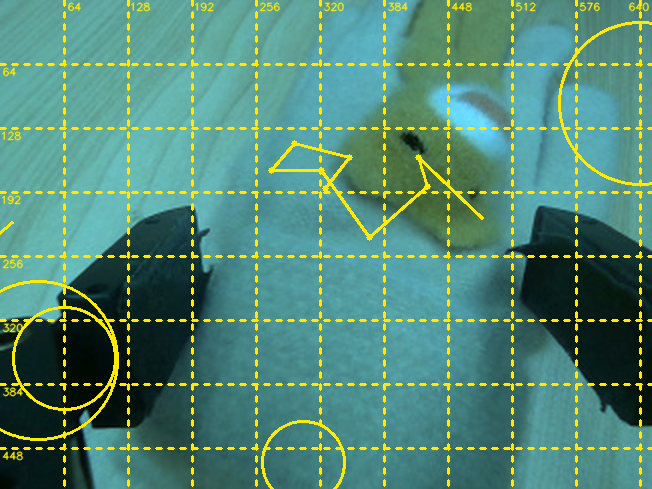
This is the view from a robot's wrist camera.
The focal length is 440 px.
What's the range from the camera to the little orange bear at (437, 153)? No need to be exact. 0.09m
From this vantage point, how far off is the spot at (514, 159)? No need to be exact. 0.11m
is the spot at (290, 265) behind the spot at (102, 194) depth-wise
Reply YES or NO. NO
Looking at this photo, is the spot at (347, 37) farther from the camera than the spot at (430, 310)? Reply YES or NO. YES
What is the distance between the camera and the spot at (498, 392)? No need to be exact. 0.08m
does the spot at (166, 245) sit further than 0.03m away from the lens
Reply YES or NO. YES
